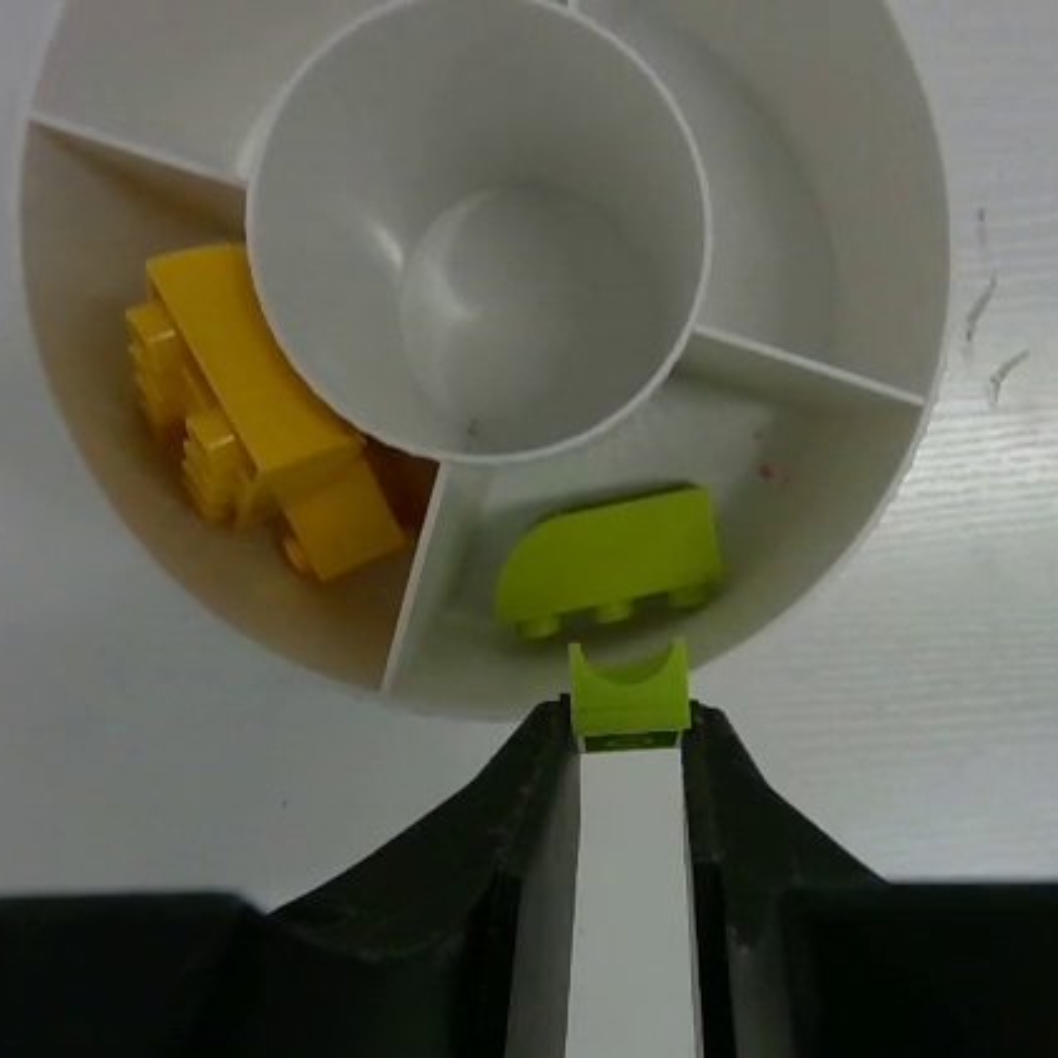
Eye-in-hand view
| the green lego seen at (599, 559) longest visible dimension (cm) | 5 |
